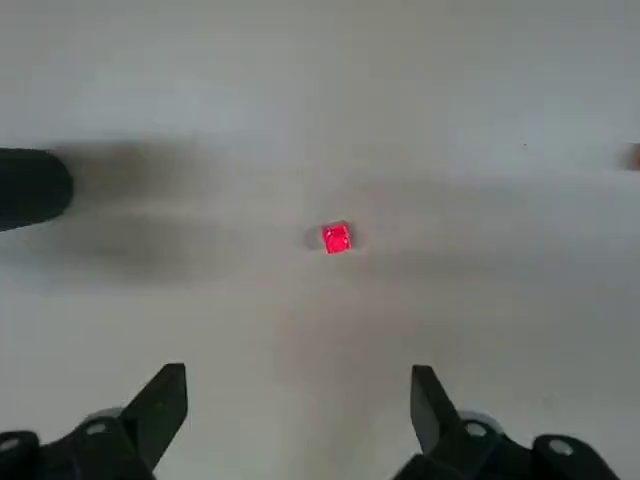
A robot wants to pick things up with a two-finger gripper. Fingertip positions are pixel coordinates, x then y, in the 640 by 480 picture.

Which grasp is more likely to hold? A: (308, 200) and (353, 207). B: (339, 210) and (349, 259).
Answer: B

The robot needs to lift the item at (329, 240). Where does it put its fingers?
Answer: [[317, 241], [354, 232]]

